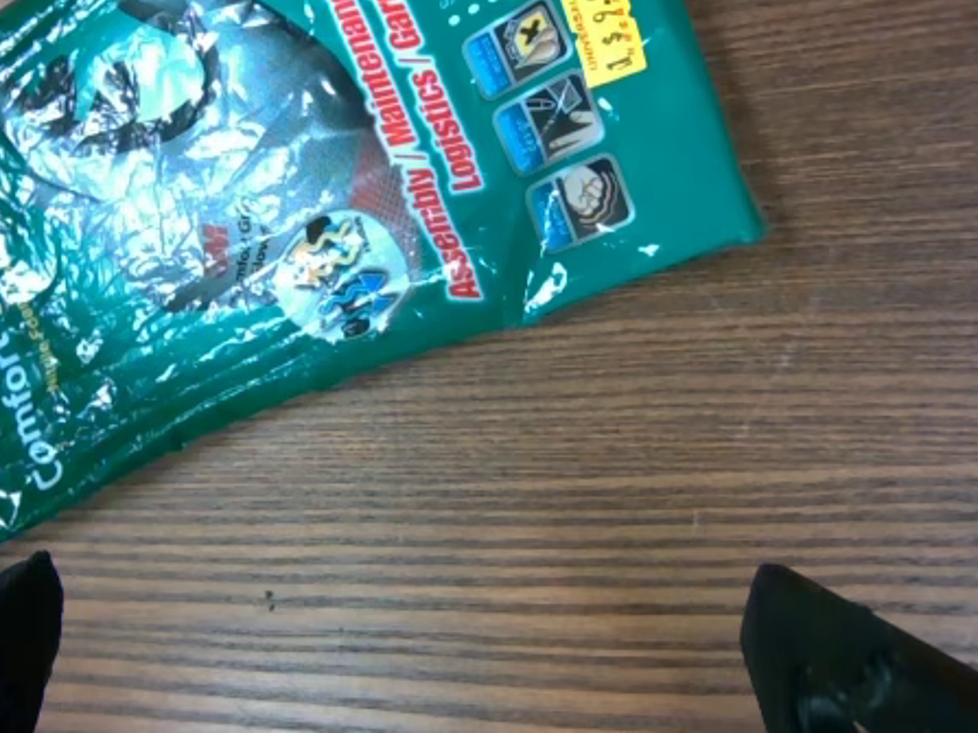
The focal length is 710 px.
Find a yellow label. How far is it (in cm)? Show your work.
Location: (596, 1)
Opposite edges: (576, 35), (630, 17)
Span in the image = sqrt((630 - 576)^2 + (35 - 17)^2) = 57 px
True span: about 1.1 cm
Depth = focal length * true span / span in the image = 710 * 1.1 / 57 = 13.7 cm
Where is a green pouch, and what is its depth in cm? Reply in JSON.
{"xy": [270, 165], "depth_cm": 16.5}
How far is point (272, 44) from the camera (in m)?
0.162
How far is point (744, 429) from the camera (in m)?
0.151
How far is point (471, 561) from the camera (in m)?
0.170
